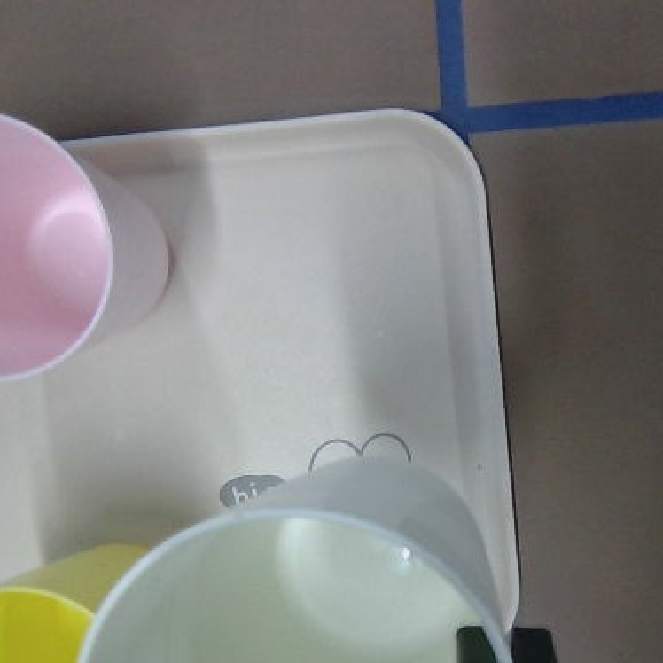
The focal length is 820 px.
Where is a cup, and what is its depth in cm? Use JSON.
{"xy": [18, 256], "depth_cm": 30.4}
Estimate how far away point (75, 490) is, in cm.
33.9
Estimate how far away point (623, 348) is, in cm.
34.6
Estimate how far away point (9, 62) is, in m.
0.330
